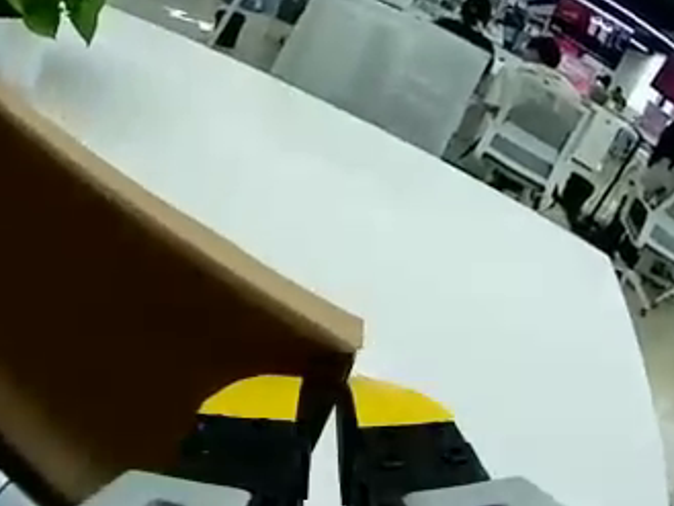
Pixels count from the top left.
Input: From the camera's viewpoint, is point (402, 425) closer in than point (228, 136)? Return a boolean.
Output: true
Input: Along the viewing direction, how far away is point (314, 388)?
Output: 122mm
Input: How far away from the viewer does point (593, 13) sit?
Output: 2260mm
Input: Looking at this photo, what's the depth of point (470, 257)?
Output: 632mm
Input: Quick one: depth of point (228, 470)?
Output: 72mm
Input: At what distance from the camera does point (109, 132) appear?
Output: 524mm
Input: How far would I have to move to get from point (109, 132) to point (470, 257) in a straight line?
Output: 556mm
